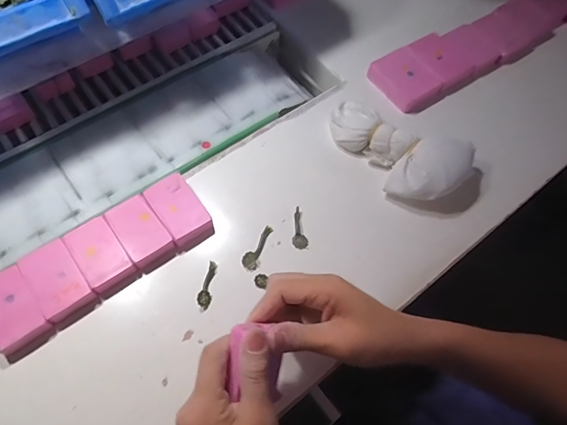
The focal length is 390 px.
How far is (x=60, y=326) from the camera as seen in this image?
0.355 metres

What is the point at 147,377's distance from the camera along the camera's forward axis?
13.50 inches

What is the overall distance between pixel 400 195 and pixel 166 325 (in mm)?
275

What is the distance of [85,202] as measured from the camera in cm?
41.1

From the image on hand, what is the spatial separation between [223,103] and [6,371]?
35.6 centimetres

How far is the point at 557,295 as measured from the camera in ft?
3.666

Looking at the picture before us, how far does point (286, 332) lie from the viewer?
0.933 feet

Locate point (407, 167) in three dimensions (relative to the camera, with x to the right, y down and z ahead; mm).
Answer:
(131, -47, 424)

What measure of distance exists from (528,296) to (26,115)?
4.301 ft

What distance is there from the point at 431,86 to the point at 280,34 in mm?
227

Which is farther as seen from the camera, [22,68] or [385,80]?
[385,80]

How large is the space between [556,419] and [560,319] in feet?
3.331

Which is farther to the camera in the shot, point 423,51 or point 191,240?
point 423,51

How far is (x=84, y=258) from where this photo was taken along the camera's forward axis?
14.69 inches

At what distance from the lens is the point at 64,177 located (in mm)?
422

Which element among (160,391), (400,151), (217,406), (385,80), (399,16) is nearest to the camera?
(217,406)

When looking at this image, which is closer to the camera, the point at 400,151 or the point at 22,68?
the point at 22,68

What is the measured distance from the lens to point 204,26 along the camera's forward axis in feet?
1.755

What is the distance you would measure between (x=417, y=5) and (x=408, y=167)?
0.344 metres

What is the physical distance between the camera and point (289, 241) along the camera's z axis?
16.19 inches

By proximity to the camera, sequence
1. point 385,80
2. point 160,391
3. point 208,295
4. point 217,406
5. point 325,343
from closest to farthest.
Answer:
point 217,406 < point 325,343 < point 160,391 < point 208,295 < point 385,80

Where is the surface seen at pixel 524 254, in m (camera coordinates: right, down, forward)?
(0.678, 0.120, 1.117)

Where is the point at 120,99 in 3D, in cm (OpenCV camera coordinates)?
(-20.2, -13.9, 48.5)
